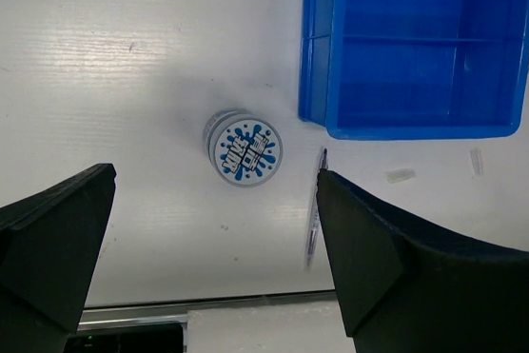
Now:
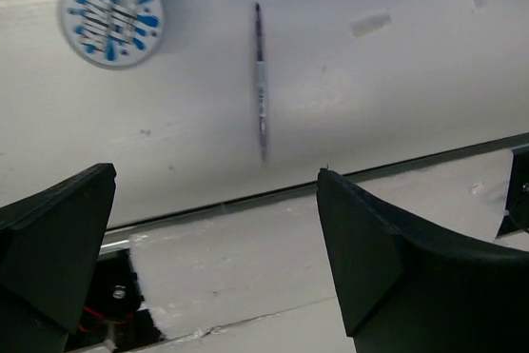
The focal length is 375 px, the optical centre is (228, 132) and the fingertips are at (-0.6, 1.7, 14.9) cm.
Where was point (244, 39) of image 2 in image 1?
[312, 173]
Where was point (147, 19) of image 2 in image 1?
[268, 157]
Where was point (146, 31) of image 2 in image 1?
[265, 165]
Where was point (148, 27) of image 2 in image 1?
[268, 162]
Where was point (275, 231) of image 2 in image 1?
[304, 327]
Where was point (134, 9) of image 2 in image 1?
[262, 150]
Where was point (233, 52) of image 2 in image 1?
[303, 181]
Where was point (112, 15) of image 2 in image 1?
[247, 151]
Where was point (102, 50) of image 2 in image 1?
[233, 172]
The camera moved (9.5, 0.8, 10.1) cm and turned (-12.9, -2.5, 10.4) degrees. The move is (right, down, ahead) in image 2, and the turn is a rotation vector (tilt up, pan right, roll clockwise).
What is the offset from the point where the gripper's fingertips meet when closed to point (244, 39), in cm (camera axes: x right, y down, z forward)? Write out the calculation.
Same point in image 1: (312, 173)
Lens distortion: small
With the camera's turn undone = (312, 173) rotated by (12.9, 2.5, -10.4) degrees = (328, 71)
Shift in x = 328 − 244 = 84 px
Pixels from centre = 328 − 228 = 100 px
Depth = (focal length × move right − pixels from centre × move ahead) ÷ shift = (375 × 9.5 − 100 × 10.1) ÷ 84 = (3562.5 − 1010) ÷ 84 = 2552.5 ÷ 84 = 30.4 cm
Right of the camera = (x − centre x) × depth ÷ focal length = (244 − 228) × 30.4 ÷ 375 = 1.3 cm
Down from the camera = (y − centre y) × depth ÷ focal length = (39 − 132) × 30.4 ÷ 375 = -7.5 cm
From the fingertips = (right, down, depth) − fingertips = (1.3, -7.5, 30.4) − (-0.6, 1.7, 14.9) = (1.9, -9.2, 15.5) cm
Would closing now pinch that exact spot? no
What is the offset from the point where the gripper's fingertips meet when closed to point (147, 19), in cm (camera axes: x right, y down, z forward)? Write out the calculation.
Same point in image 1: (268, 157)
Lens distortion: small
With the camera's turn undone = (268, 157) rotated by (12.9, 2.5, -10.4) degrees = (281, 63)
Shift in x = 281 − 147 = 134 px
Pixels from centre = 281 − 228 = 53 px
Depth = (focal length × move right − pixels from centre × move ahead) ÷ shift = (375 × 9.5 − 53 × 10.1) ÷ 134 = (3562.5 − 535.3) ÷ 134 = 3027.2 ÷ 134 = 22.6 cm
Right of the camera = (x − centre x) × depth ÷ focal length = (147 − 228) × 22.6 ÷ 375 = -4.9 cm
Down from the camera = (y − centre y) × depth ÷ focal length = (19 − 132) × 22.6 ÷ 375 = -6.8 cm
From the fingertips = (right, down, depth) − fingertips = (-4.9, -6.8, 22.6) − (-0.6, 1.7, 14.9) = (-4.3, -8.5, 7.7) cm
Would closing now pinch that exact spot? no
